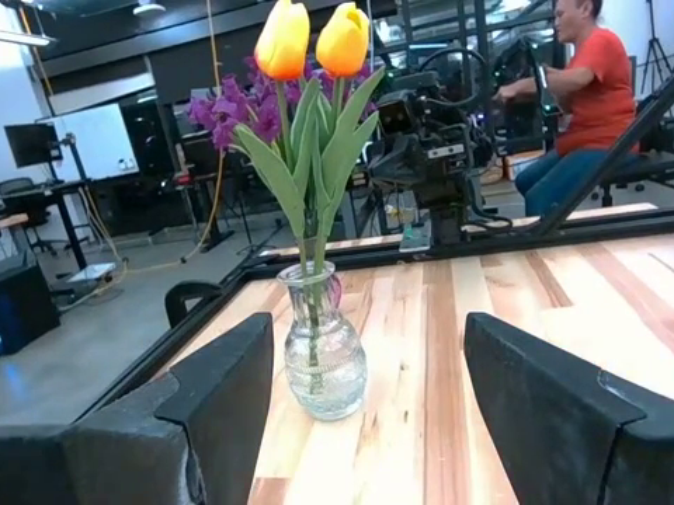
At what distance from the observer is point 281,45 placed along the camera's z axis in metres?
0.279

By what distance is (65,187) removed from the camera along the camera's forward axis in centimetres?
390.3

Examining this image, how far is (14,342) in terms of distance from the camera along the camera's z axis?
307.4 centimetres

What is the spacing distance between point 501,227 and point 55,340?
132.37 inches

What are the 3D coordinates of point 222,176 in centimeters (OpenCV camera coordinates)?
(-113.4, -75.5, 447.7)

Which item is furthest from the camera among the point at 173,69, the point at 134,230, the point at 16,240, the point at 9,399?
the point at 134,230

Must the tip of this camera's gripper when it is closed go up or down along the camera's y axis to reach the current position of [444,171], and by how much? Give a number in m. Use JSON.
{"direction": "up", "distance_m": 0.140}

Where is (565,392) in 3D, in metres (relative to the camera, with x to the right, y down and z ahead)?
(0.034, 0.021, 0.069)

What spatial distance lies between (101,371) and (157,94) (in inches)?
130.43

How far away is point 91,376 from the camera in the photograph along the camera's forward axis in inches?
98.97

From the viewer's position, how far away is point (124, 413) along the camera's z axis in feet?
0.197

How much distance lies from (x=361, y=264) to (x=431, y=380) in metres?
0.370

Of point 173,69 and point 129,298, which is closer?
point 129,298

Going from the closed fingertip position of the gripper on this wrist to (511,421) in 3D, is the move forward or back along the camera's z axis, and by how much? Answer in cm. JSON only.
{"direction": "back", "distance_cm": 2.5}

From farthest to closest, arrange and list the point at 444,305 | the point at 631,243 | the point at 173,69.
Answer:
the point at 173,69
the point at 631,243
the point at 444,305

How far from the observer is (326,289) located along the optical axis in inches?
15.14

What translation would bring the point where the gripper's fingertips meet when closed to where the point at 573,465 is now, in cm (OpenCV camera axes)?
(2.7, 1.1, -4.2)

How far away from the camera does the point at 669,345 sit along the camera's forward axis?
41.5cm

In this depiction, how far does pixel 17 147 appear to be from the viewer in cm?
342.4

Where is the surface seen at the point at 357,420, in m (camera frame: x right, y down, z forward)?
(0.017, 0.147, 0.396)

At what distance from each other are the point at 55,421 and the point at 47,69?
14.116 feet

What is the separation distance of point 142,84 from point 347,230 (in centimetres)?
373.7

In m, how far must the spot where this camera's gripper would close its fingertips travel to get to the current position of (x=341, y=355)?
0.286

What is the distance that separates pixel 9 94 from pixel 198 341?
5400mm

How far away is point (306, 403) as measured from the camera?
1.303 feet

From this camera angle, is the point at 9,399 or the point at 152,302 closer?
the point at 9,399
